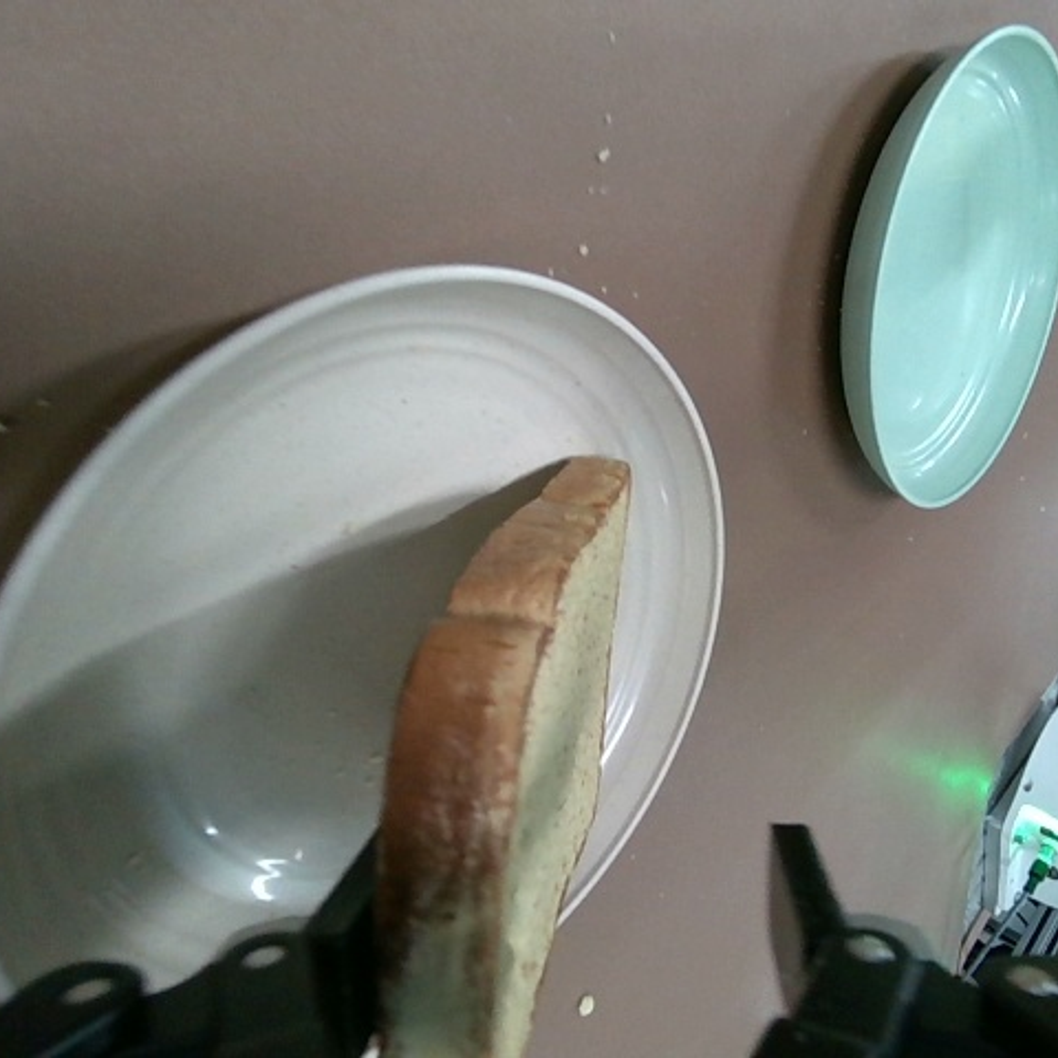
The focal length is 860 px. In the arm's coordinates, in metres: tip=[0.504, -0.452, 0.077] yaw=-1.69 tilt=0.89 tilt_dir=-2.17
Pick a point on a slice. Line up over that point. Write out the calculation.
Slice: pixel (497, 739)
Spot straight below the gripper: (376, 704)
Error right in the picture ≈ -0.028 m (as if seen from straight overhead; perspective puts the point's pixel right of the landing spot)
Error up in the picture ≈ 0.053 m (as if seen from straight overhead; perspective puts the point's pixel below the landing spot)
Picture right, in the arm's axes = (cos(yaw), sin(yaw)) = (cos(-1.69), sin(-1.69)) = (-0.119, -0.993)
Picture up, in the arm's axes = (-sin(yaw), cos(yaw)) = (0.993, -0.119)
Move = error right · picture right + error up · picture up = -0.028 · (-0.119, -0.993) + 0.053 · (0.993, -0.119) = (0.056, 0.021) m
New position = tip + move = (0.504, -0.452) + (0.056, 0.021) = (0.560, -0.431) m
Distance to move = √(0.056² + 0.021²) = 0.060 m
Lined up to begin with (within 0.02 m)? 0.060 ≥ 0.02, so no
